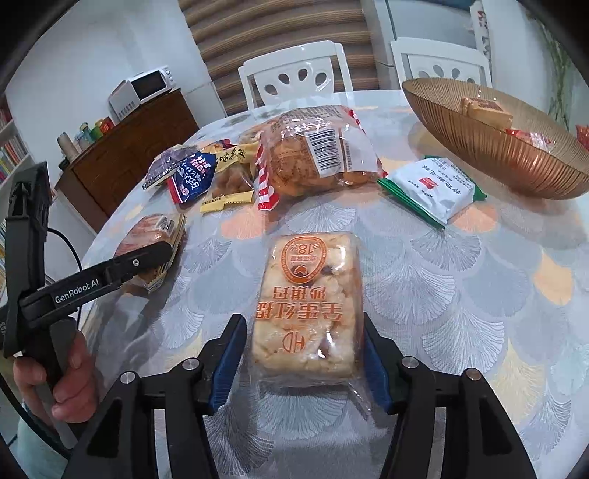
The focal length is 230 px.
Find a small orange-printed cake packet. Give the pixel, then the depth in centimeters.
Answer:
[306,305], 9.5 centimeters

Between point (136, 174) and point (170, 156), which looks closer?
point (170, 156)

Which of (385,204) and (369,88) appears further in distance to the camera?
(369,88)

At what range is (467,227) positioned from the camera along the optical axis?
0.130 m

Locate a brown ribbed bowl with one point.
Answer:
(494, 146)

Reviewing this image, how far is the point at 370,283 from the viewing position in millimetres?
129

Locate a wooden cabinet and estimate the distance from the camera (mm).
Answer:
(125,154), 932 mm

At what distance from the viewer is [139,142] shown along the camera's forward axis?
1010 millimetres

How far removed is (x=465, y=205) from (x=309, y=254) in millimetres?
133

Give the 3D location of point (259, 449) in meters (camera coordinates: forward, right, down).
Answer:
(0.084, -0.018, 0.094)

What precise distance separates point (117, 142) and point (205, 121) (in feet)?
2.956

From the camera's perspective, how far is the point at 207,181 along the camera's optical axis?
24.6 centimetres

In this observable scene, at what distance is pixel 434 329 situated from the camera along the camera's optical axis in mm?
100

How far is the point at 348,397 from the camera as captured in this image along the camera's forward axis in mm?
94

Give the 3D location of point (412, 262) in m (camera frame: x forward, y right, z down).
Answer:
(0.129, 0.073, 0.001)

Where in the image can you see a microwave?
(148,87)

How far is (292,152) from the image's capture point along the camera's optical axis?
0.531ft

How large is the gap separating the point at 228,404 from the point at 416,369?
0.097m

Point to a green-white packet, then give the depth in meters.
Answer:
(434, 188), 0.136 meters

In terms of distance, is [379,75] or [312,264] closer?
[312,264]

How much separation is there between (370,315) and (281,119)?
0.163m

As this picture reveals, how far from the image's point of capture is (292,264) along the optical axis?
0.108 meters
